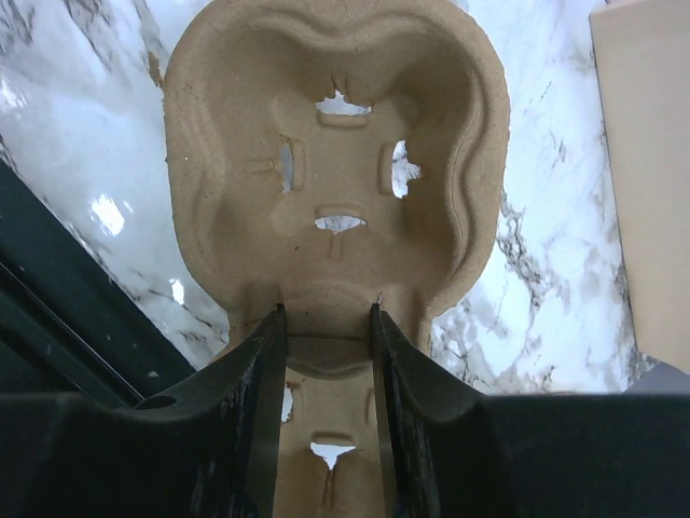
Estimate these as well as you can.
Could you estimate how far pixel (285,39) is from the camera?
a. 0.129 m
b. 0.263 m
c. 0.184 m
a.
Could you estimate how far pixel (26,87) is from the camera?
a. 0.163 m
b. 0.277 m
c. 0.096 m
a.
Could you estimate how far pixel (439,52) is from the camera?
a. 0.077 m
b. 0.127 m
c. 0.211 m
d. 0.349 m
b.
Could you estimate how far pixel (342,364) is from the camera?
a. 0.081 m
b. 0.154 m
b.
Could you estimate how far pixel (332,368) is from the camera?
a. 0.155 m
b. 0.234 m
a.
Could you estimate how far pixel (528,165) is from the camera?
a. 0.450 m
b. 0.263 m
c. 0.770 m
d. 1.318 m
b.
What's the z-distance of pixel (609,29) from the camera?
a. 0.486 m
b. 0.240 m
b.
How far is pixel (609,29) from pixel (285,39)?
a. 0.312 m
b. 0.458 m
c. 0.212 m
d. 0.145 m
c.
